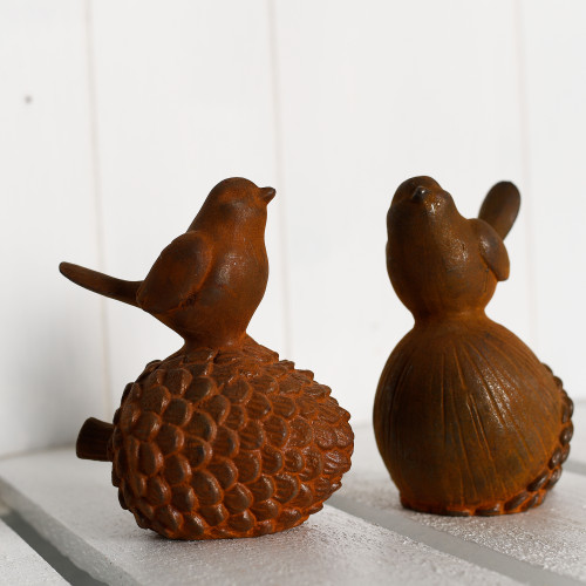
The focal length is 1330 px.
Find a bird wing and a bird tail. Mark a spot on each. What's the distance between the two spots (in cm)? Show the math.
Bird wing: pixel (176, 273), depth ≈ 48.4 cm
Bird tail: pixel (101, 283), depth ≈ 50.9 cm
Gap in the image plane ≈ 3.1 cm
Depth gap = 50.9 - 48.4 = 2.5 cm
Straight-line distance = sqrt(gap in the image plane^2 + depth gap^2) = sqrt(3.1^2 + 2.5^2) = 4.0 cm
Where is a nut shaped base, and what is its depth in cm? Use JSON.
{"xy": [470, 421], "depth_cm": 50.5}
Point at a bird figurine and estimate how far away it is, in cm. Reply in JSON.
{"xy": [218, 393], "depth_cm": 48.4}
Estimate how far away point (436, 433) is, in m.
0.508
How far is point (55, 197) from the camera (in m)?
0.680
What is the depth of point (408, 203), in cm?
51.4
